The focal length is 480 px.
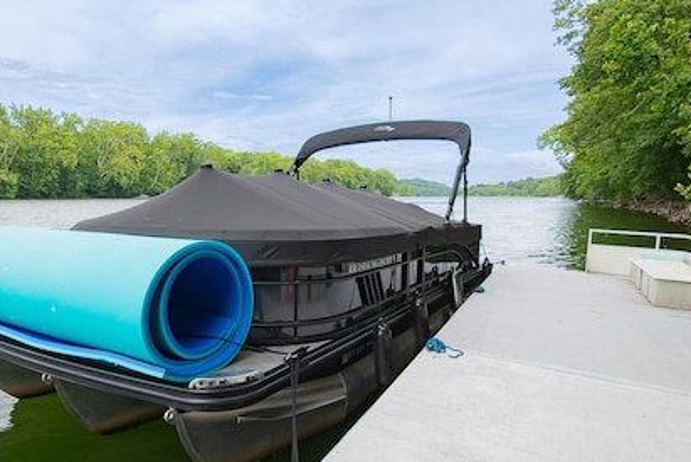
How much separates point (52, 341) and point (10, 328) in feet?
1.81

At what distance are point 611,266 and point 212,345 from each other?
29.9 feet

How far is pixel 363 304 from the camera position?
4.60 metres

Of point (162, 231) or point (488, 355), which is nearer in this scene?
point (162, 231)

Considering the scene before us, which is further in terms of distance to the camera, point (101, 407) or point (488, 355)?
point (488, 355)

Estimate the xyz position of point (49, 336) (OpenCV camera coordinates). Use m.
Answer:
(-2.04, 0.73, 3.09)

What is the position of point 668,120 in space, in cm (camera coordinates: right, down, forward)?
(1279, -450, 2151)

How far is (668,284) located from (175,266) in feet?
21.7

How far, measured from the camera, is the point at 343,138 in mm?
7813

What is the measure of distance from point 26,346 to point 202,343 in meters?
1.32

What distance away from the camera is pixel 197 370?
116 inches

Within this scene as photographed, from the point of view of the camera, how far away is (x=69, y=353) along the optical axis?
281 centimetres

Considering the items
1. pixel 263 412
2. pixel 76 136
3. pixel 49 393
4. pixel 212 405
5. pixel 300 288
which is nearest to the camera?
pixel 212 405

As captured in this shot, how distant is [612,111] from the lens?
25055mm

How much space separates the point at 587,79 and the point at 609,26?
240cm

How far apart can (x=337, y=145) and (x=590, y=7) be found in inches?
974

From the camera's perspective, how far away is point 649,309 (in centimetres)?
679

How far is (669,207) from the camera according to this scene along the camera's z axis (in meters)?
35.0

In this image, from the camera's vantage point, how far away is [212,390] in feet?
9.24

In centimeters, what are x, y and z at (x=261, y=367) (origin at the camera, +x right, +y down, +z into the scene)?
(-60, 94, 329)

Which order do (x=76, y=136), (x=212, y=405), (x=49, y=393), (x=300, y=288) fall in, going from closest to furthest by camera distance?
(x=212, y=405) < (x=300, y=288) < (x=49, y=393) < (x=76, y=136)

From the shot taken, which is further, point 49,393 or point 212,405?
point 49,393

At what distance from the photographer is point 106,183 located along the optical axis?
6437 centimetres
